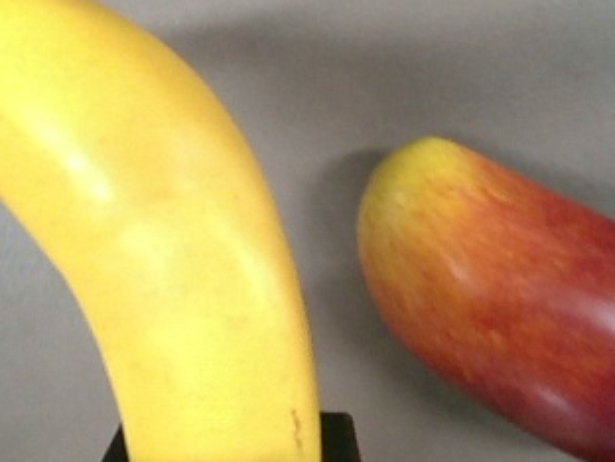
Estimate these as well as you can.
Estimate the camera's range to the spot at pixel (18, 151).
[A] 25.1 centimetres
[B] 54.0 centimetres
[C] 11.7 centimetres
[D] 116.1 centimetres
C
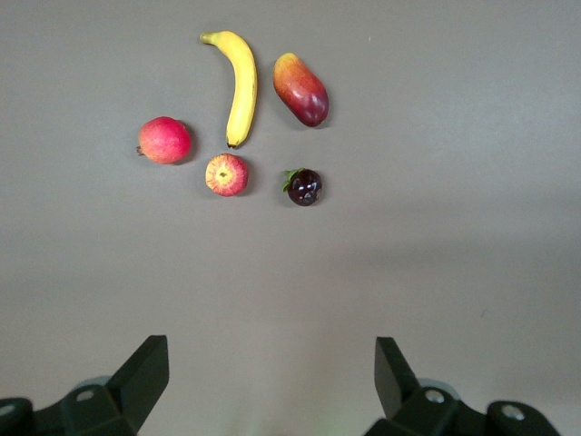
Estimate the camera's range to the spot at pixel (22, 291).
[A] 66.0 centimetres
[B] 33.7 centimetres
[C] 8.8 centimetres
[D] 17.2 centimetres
A
